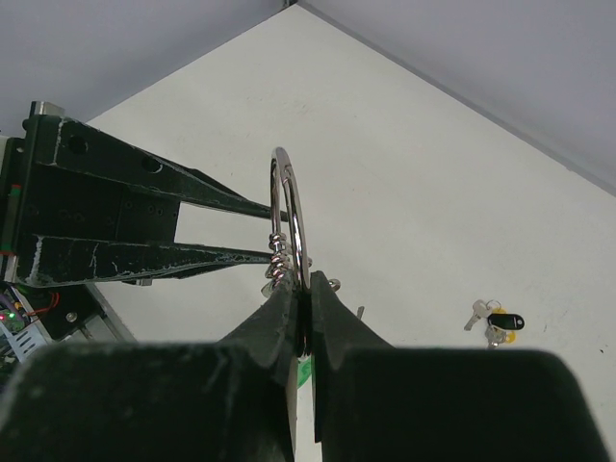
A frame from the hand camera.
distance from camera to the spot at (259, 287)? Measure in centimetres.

54.8 cm from the camera.

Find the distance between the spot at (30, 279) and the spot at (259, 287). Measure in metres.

The distance is about 0.401 m.

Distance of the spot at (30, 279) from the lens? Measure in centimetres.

Looks like 15.4 cm.

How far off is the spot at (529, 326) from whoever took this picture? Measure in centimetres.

Estimated at 51.8 cm.

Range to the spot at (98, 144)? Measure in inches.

About 6.6 in.

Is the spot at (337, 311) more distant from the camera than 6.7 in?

Nope.

